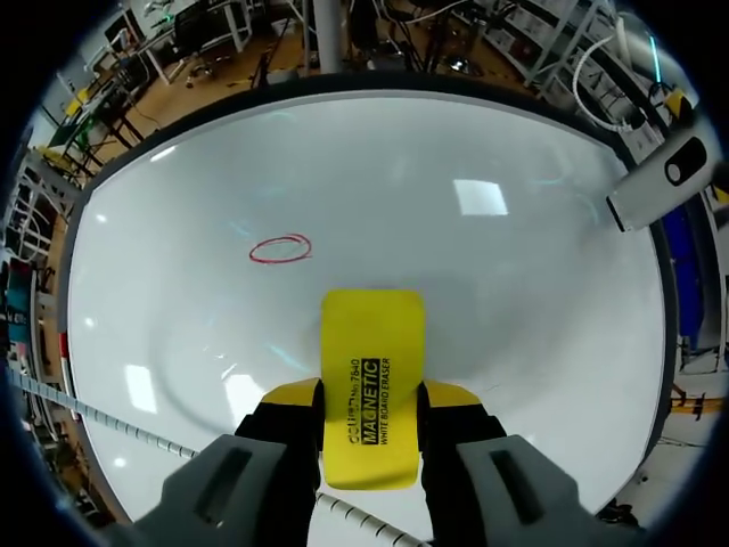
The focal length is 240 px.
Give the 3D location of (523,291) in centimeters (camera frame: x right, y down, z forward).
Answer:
(10.5, 0.9, 14.2)

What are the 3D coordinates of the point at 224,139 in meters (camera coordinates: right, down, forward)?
(-0.131, -0.126, 0.161)

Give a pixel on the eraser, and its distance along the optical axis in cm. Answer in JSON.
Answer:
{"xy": [371, 382], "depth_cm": 9.7}

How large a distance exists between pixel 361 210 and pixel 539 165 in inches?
6.97

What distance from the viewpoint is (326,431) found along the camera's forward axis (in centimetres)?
9.1

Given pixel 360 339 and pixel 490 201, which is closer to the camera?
pixel 360 339

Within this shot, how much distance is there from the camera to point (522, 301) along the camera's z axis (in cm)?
14.0

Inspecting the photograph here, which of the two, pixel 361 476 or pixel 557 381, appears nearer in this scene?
pixel 361 476

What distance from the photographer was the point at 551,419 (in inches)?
4.82

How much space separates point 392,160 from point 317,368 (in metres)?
0.147

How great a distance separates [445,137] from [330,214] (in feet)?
0.381

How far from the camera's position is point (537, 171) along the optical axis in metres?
0.164

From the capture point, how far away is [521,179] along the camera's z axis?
0.161 metres

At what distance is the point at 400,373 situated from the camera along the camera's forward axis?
98 mm

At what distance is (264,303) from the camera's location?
0.443ft

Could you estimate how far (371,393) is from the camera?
96mm

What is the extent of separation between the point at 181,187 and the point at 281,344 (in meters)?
0.165
